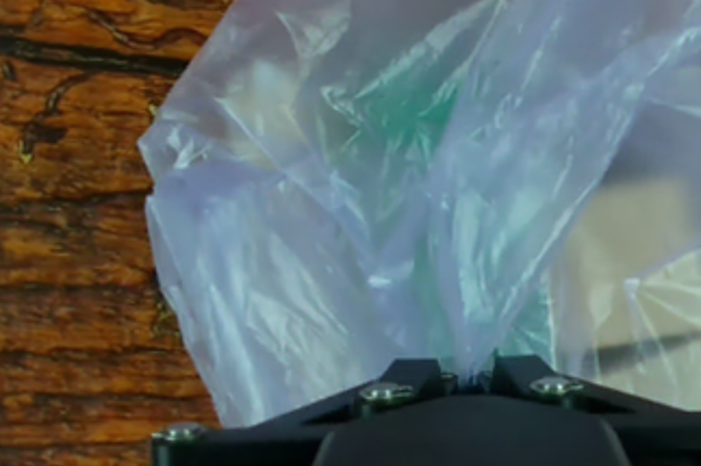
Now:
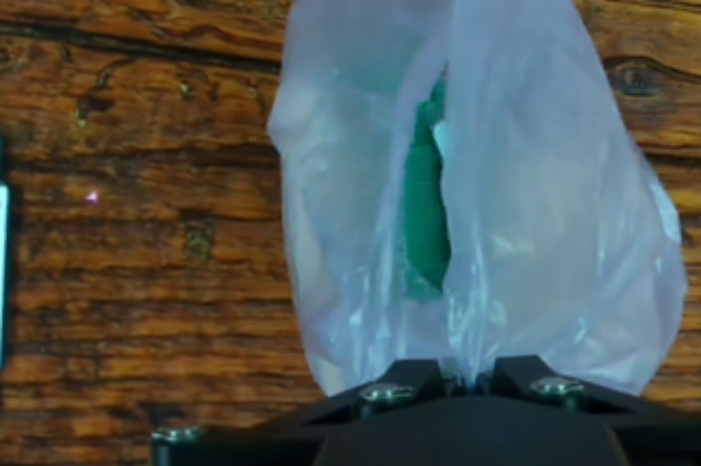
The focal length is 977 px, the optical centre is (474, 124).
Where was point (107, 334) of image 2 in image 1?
[55, 439]
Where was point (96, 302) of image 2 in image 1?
[42, 395]
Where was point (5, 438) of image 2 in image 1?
out of view
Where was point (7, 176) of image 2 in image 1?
out of view
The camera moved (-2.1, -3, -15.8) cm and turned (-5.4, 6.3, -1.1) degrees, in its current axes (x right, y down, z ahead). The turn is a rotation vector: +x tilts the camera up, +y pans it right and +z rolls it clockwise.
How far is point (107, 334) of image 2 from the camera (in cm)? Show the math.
Match in image 1: (55, 439)
Lens distortion: small
Corrected for the turn = (55, 439) rotated by (5.4, -6.3, 1.1) degrees = (-71, 345)
Parallax in x = -71 - 107 = -178 px
Pixels from centre = -71 - 474 = -545 px
Depth = (focal length × move right - pixels from centre × move ahead) / parallax = (977 × (-2.1) - (-545) × (-15.8)) / (-178) = (-2051.7 - 8611) / (-178) = -10662.7 / (-178) = 59.9 cm
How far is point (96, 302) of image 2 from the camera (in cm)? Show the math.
Match in image 1: (42, 395)
Lens distortion: small
Corrected for the turn = (42, 395) rotated by (5.4, -6.3, 1.1) degrees = (-87, 301)
Parallax in x = -87 - 96 = -183 px
Pixels from centre = -87 - 474 = -561 px
Depth = (focal length × move right - pixels from centre × move ahead) / parallax = (977 × (-2.1) - (-561) × (-15.8)) / (-183) = (-2051.7 - 8863.8) / (-183) = -10915.5 / (-183) = 59.6 cm
